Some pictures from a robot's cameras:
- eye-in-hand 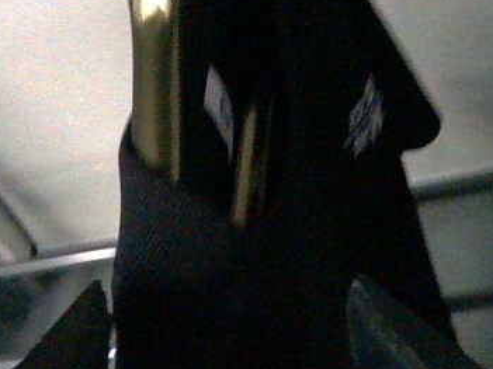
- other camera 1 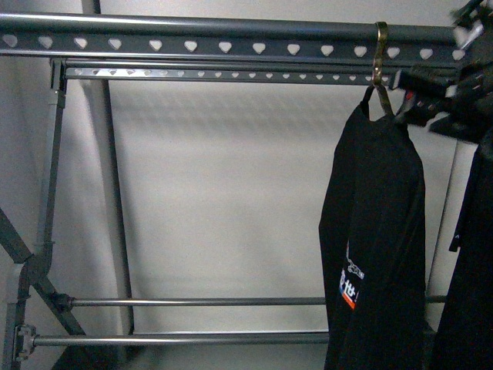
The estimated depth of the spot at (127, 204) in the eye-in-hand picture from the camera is 9 cm.
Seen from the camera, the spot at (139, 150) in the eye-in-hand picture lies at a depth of 9 cm.
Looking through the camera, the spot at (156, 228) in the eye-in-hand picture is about 9 cm away.
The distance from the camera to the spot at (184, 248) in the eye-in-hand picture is 9 cm.
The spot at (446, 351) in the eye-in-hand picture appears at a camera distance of 8 cm.
